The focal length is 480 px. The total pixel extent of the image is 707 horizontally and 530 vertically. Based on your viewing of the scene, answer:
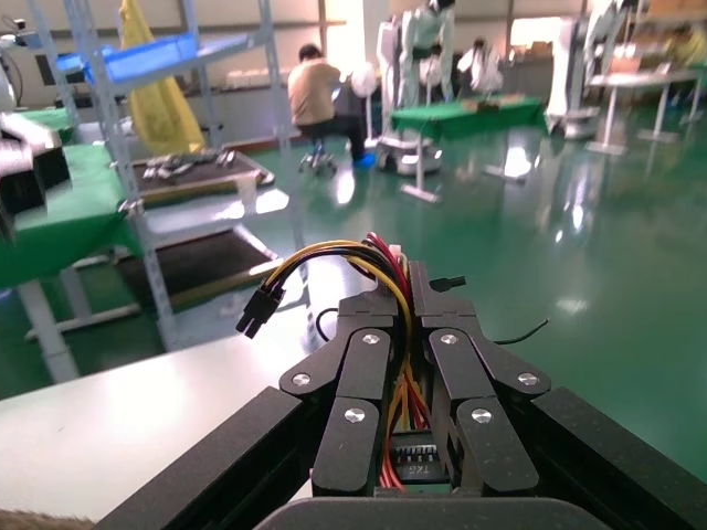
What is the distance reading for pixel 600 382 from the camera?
177.9 centimetres

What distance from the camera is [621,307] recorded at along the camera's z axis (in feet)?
7.336

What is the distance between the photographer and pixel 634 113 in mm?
6100

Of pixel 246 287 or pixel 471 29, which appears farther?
pixel 471 29

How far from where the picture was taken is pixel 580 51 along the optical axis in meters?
5.023

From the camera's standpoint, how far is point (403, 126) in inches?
148.12

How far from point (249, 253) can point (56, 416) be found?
3.746 feet

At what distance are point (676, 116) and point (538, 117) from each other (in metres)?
3.352

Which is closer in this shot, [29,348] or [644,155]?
[29,348]

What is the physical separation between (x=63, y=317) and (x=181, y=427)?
1931 millimetres

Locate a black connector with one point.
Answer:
[256, 313]

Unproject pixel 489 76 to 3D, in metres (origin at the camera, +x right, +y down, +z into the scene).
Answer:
(1.671, -2.302, 5.849)

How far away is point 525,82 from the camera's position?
6.083 m

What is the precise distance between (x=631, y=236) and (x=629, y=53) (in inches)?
147.03

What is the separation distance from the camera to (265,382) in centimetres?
88.3

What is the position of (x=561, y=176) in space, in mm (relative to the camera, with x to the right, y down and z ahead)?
(1818, -775, 4144)

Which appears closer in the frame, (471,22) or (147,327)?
(147,327)

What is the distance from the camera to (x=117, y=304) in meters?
2.439
